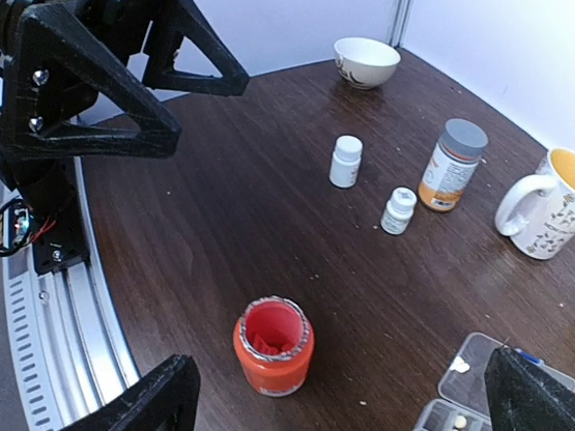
Prompt: Judging sizes from this photo as if everything were the same distance away, would you overestimate or underestimate the size of the cap @ <348, 147> relative to the orange bottle @ <272, 337>?
Response: Underestimate.

Prompt: Someone says the orange bottle @ <272, 337> is nearer to the camera than the cap @ <348, 147>. Are they right?
Response: Yes.

Prompt: Would pushing the orange bottle @ <272, 337> toward the gripper mean moving it rightward in the camera's view?
Response: Yes.

